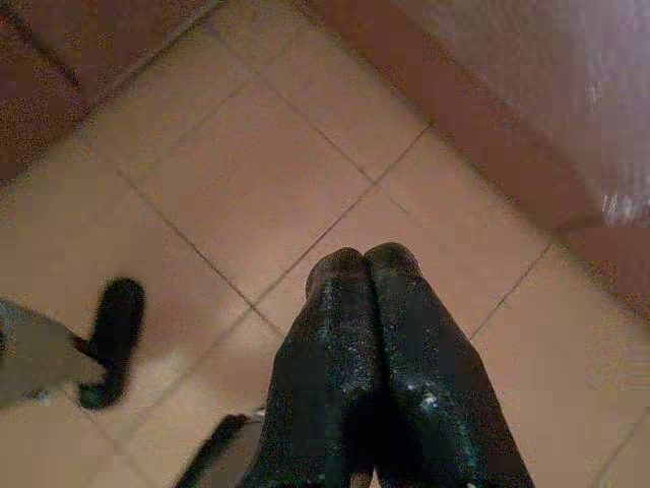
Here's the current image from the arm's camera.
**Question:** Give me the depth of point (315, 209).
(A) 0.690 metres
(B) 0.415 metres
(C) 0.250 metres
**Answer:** A

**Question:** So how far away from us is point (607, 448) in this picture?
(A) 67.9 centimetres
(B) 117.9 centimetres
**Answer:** A

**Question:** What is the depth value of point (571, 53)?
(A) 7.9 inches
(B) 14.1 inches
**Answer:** B

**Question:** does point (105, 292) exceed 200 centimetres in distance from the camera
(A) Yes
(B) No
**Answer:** B

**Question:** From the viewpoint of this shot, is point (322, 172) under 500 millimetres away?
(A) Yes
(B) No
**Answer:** B

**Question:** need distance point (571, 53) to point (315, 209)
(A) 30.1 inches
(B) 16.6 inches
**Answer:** B

